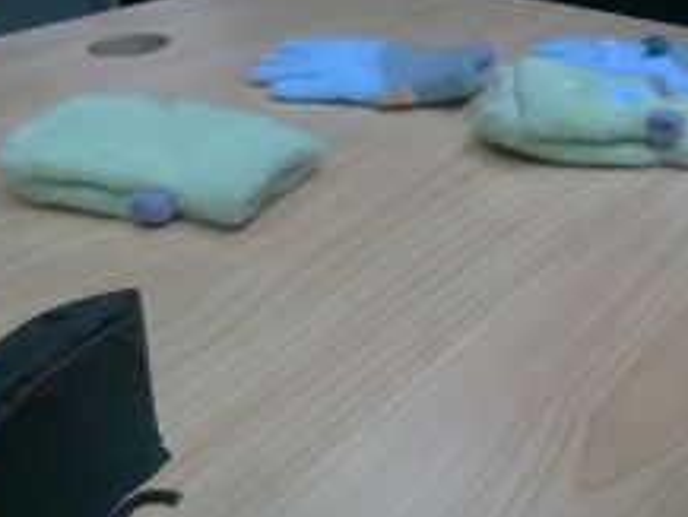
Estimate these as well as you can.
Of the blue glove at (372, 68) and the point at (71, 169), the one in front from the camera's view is the point at (71, 169).
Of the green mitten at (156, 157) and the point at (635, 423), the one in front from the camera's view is the point at (635, 423).
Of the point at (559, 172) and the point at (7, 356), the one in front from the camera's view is the point at (7, 356).
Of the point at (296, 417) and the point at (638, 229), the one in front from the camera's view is the point at (296, 417).
